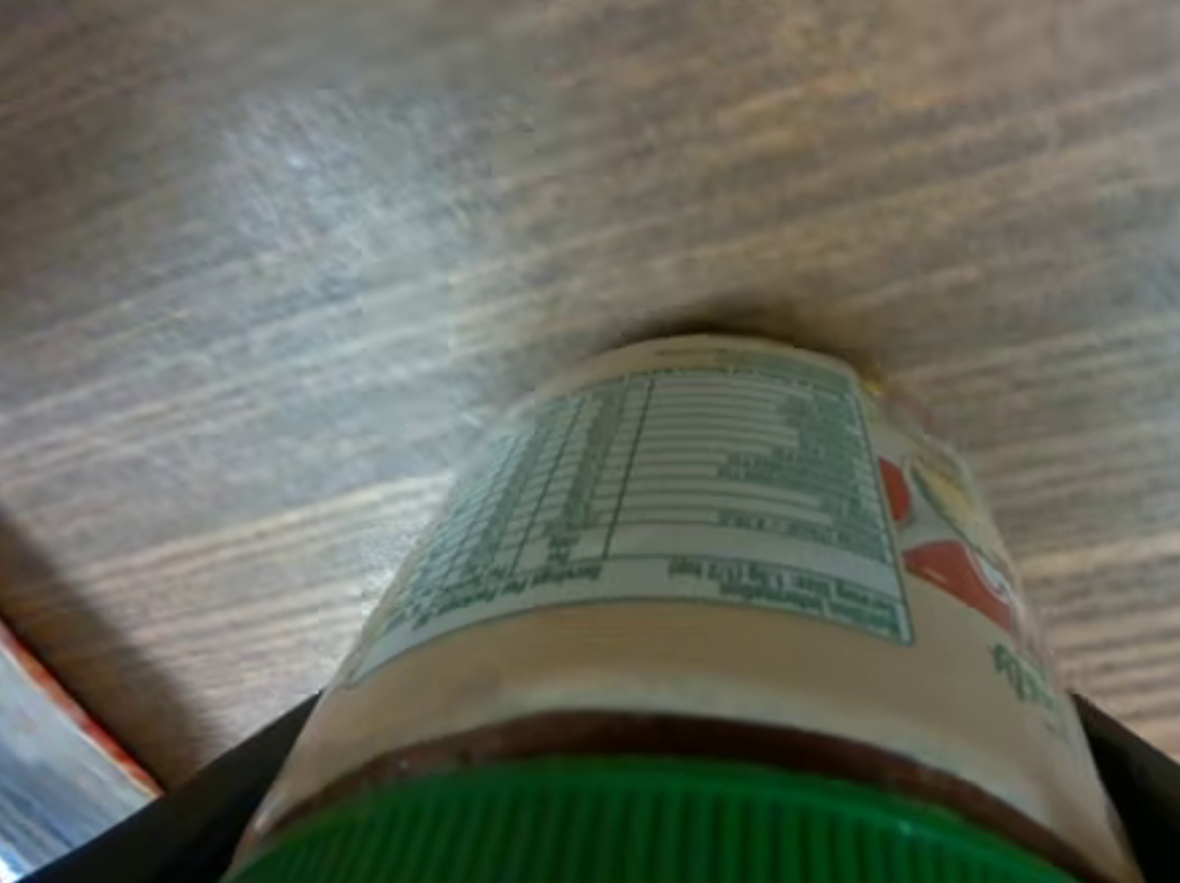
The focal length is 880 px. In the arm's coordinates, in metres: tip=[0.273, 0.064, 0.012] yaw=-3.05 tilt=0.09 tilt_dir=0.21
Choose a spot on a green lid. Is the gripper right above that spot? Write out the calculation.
Green lid: at (668, 830)
Spot straight below the gripper: (715, 582)
Error right in the picture ~ 0.003 m
Error up in the picture ~ 0.028 m, ignoring height (the point only appears below the landing spot because of the viewpoint)
Picture right, in the arm's axes = (cos(yaw), sin(yaw)) = (cos(-3.05), sin(-3.05)) = (-0.996, -0.091)
Picture up, in the arm's axes = (-sin(yaw), cos(yaw)) = (0.091, -0.996)
Move = error right * picture right + error up * picture up = 0.003 * (-0.996, -0.091) + 0.028 * (0.091, -0.996) = (0.000, -0.028) m
New position = tip + move = (0.273, 0.064) + (0.000, -0.028) = (0.273, 0.036) m
Length of the move = sqrt(0.000**2 + (-0.028)**2) = 0.028 m
Lined up (within 0.02 m)? 0.028 >= 0.02, so no
